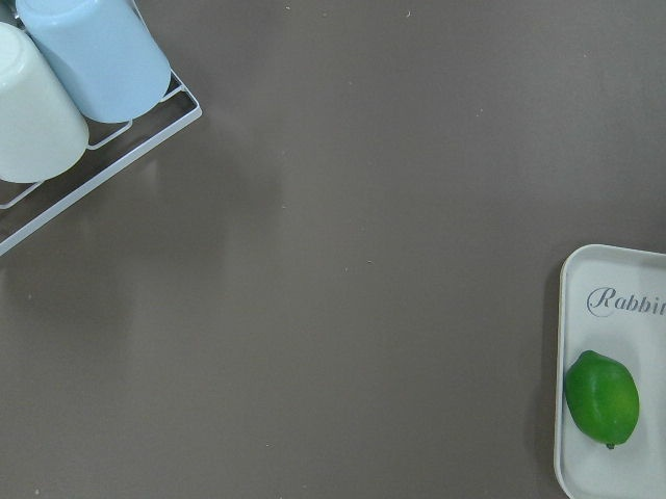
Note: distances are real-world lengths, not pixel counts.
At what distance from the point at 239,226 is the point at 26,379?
0.208 m

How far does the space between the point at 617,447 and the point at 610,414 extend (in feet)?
0.212

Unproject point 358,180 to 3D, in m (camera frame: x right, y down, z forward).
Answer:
(0.023, -0.065, 0.437)

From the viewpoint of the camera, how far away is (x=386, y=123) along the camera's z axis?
1.478ft

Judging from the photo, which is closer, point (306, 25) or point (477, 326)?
point (477, 326)

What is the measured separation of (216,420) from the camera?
1.267ft

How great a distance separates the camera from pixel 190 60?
45.1 cm

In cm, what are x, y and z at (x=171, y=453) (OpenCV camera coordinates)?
(-12.7, 15.8, 37.9)

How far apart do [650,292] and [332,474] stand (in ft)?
1.054

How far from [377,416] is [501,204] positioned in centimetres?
21.8

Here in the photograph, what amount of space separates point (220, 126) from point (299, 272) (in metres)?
0.153

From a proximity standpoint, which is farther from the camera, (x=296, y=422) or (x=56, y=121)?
(x=296, y=422)

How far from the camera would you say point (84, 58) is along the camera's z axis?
0.304 m

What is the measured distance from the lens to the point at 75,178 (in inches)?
16.49

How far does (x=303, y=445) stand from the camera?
38.7 cm

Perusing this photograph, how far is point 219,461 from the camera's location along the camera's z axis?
1.246 feet

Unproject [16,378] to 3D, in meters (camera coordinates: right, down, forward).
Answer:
(-0.252, 0.101, 0.382)

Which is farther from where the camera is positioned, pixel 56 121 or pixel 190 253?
pixel 190 253

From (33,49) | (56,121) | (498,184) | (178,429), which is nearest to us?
(33,49)

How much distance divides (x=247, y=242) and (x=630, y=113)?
1.274ft

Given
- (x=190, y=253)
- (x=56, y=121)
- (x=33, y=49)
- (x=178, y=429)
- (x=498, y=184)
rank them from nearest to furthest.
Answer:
(x=33, y=49), (x=56, y=121), (x=178, y=429), (x=190, y=253), (x=498, y=184)

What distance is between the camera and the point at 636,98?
474 millimetres

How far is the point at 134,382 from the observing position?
1.274 ft
